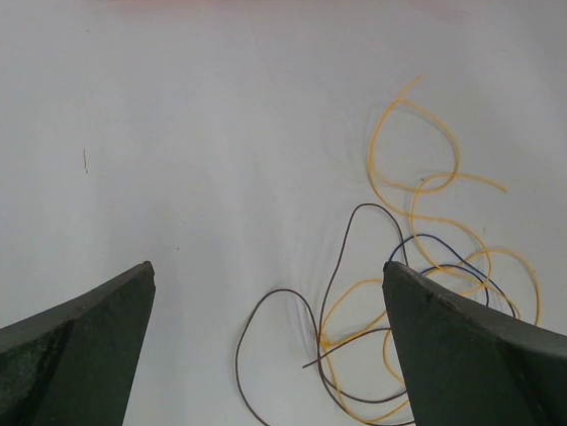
[INFO] the spot at pixel (273, 261) compared to the spot at pixel (127, 313), nearer: the spot at pixel (127, 313)
[INFO] distance from camera to the spot at pixel (511, 359): 71 mm
[INFO] sensor-to-spot at pixel (347, 7) distance: 463 mm
[INFO] farthest of the spot at pixel (183, 345) and the spot at pixel (285, 158): the spot at pixel (285, 158)
[INFO] direct distance the spot at pixel (21, 154)–the spot at pixel (183, 345): 235 mm
